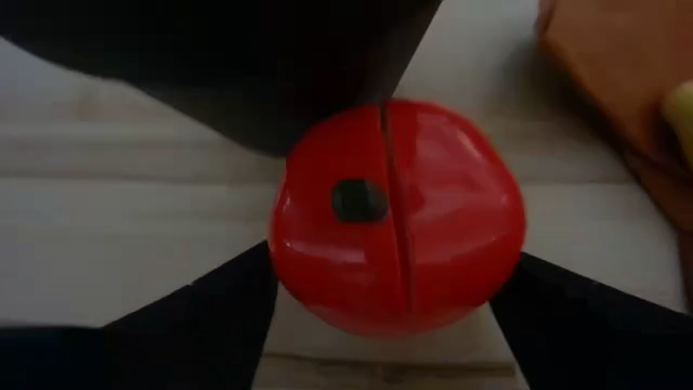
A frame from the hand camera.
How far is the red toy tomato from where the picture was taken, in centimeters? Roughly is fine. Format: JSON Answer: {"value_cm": 7}
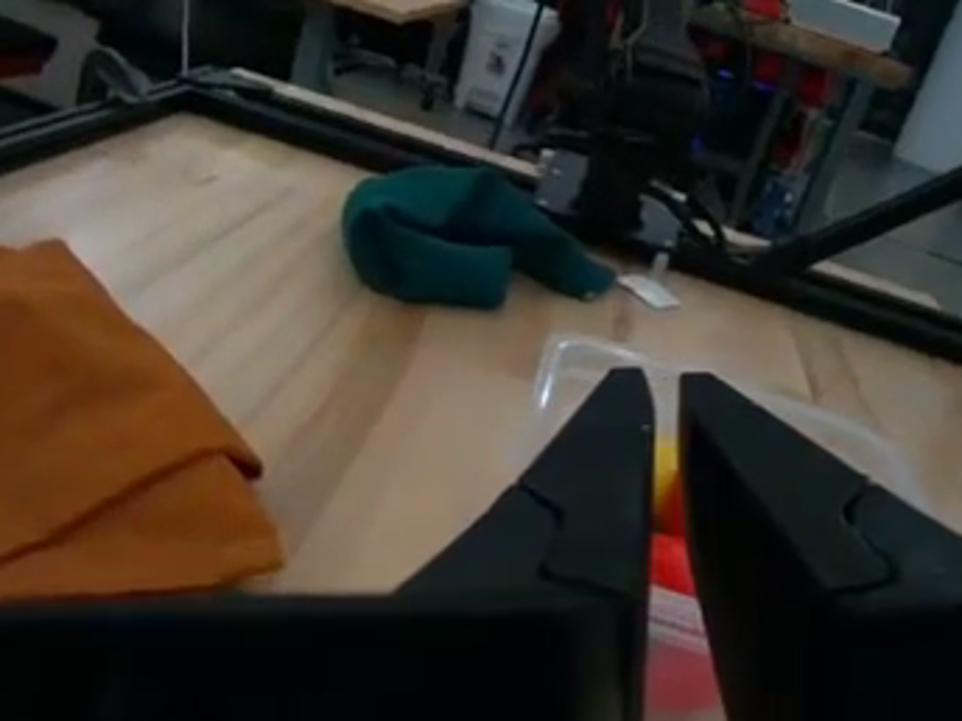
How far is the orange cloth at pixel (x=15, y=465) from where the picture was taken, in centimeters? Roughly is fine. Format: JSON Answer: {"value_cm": 31}
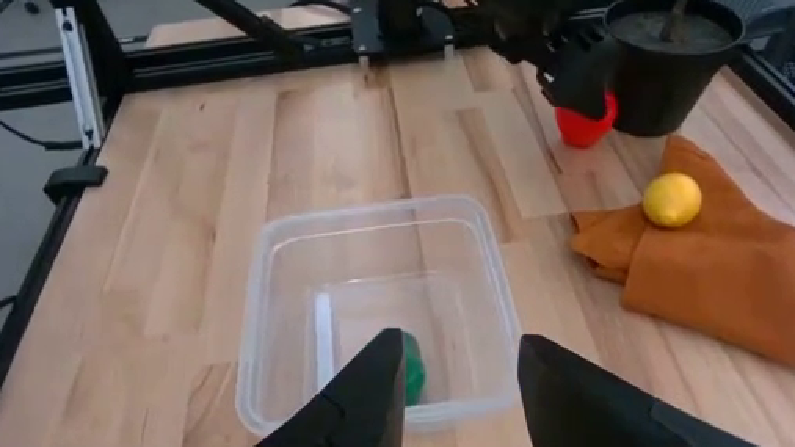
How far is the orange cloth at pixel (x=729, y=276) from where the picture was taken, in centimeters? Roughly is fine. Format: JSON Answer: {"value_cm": 36}
